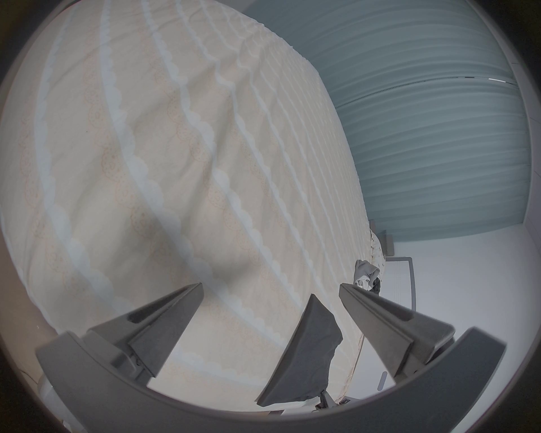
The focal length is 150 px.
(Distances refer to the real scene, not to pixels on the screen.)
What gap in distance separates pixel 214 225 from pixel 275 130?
211 millimetres

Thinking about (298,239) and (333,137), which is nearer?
(298,239)

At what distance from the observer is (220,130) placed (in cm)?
15.8

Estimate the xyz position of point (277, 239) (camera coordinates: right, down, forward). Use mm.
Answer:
(12, 34, 222)

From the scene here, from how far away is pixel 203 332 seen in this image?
0.12 meters

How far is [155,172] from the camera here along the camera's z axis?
10.3 centimetres

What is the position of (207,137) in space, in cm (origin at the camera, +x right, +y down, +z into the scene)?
(-7.0, -8.9, 14.3)

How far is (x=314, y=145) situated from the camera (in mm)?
390

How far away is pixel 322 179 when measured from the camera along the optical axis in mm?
395

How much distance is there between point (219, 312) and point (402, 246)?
7.018 feet

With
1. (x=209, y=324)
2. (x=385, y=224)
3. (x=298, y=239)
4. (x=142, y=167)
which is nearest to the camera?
(x=142, y=167)

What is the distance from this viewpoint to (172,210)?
0.373 feet

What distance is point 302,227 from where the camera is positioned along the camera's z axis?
0.28 meters

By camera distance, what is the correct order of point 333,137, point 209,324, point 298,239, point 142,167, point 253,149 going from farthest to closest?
point 333,137
point 298,239
point 253,149
point 209,324
point 142,167

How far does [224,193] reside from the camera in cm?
16.0

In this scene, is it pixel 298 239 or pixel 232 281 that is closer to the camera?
pixel 232 281

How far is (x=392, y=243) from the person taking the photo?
149.6cm

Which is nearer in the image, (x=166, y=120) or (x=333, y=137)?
(x=166, y=120)

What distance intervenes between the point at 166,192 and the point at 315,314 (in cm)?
33.8

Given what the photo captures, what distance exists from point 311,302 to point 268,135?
33.4cm

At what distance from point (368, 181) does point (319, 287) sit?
1.49 metres

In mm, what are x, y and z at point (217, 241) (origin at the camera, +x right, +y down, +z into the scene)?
(-54, 25, 146)

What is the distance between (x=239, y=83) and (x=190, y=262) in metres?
0.27
